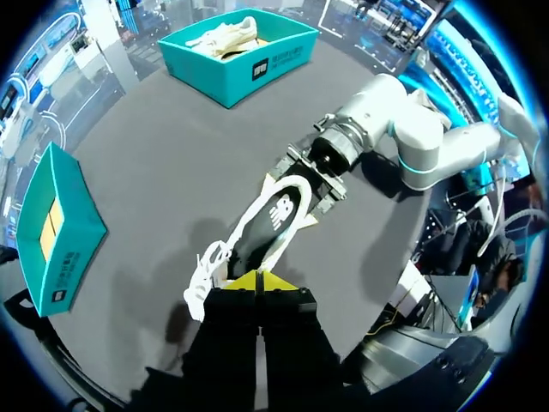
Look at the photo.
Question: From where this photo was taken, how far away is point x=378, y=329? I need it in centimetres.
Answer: 52.8cm

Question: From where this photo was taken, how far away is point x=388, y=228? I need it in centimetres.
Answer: 37.5cm

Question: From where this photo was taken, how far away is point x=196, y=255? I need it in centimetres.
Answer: 31.3cm

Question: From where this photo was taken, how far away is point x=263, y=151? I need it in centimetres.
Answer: 37.6cm

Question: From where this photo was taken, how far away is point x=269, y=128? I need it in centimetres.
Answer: 39.2cm

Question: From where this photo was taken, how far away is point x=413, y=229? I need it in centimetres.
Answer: 38.5cm

